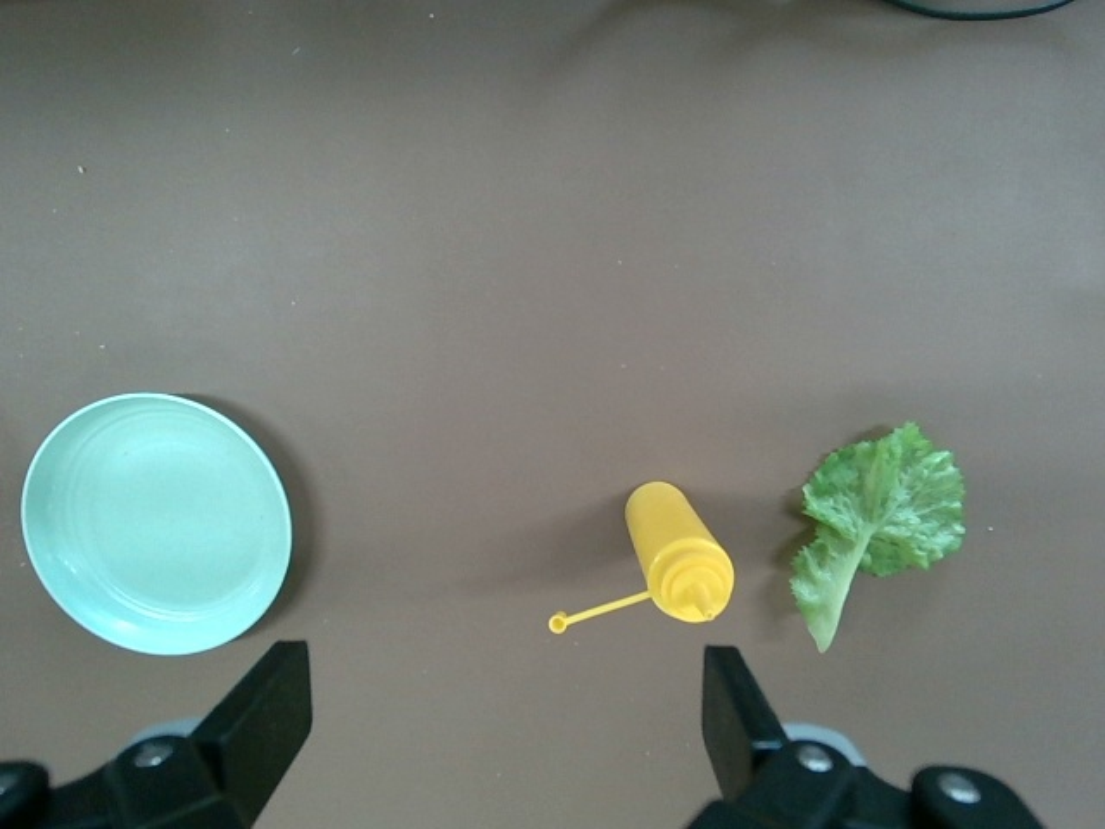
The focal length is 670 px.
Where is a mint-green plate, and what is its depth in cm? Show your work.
Position in the image: (159, 517)
Edges: (23, 524), (290, 524)
Apparent size = 290 - 23 = 267 px
True size: about 19.9 cm
Distance = focal length * true size / apparent size = 670 * 19.9 / 267 = 49.9 cm
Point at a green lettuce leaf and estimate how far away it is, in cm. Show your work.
Position in the image: (884, 499)
Edges: (791, 579), (953, 457)
Apparent size = sqrt((953 - 791)^2 + (579 - 457)^2) = 203 px
True size: about 15.0 cm
Distance = focal length * true size / apparent size = 670 * 15.0 / 203 = 49.5 cm
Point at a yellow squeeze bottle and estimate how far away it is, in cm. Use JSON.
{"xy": [684, 562], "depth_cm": 36.4}
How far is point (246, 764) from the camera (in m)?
0.119
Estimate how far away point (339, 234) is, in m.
0.482
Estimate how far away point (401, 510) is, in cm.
51.0
